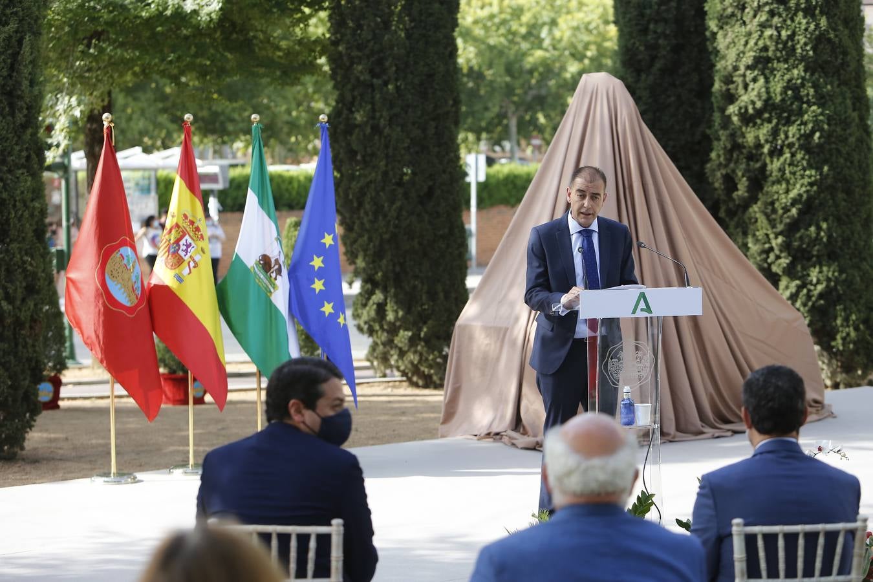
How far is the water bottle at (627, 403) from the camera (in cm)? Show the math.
Edges: (627, 386), (627, 426)
Physical size ≈ 19.4 cm
Size in the image = 426 - 386 = 40 px
Focal length ≈ 2470 px
Depth = focal length × physical size / size in the image = 2470 × 19.4 / 40 = 1198.0 cm
